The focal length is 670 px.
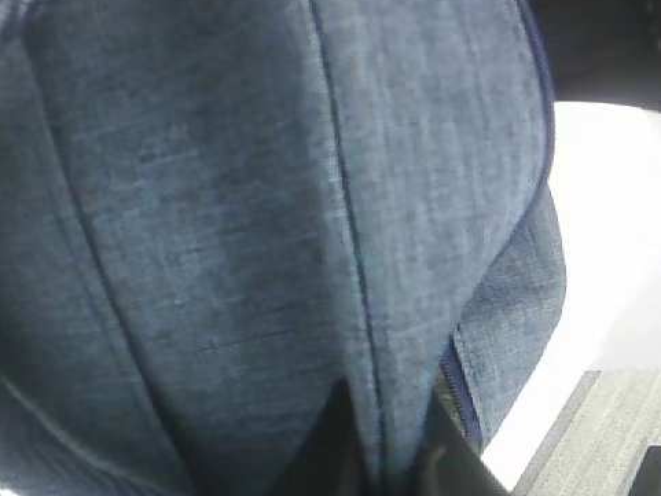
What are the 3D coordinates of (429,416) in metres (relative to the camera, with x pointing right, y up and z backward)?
(0.015, -0.025, -0.100)

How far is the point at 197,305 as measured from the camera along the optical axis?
12.8 centimetres

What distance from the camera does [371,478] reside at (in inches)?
3.60

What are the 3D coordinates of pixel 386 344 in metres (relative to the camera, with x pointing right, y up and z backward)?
(0.008, -0.013, -0.092)

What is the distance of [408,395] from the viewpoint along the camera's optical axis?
0.306 ft

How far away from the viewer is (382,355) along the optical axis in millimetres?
92

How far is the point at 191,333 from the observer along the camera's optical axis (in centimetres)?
13.0

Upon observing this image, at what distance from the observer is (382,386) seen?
0.091 meters

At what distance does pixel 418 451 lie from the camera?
0.092 meters

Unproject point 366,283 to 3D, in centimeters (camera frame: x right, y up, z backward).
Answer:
(0.5, -0.5, -9.2)

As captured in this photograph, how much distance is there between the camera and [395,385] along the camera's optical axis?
9.2 centimetres

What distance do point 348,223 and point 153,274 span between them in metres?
0.053

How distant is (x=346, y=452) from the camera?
9.2cm
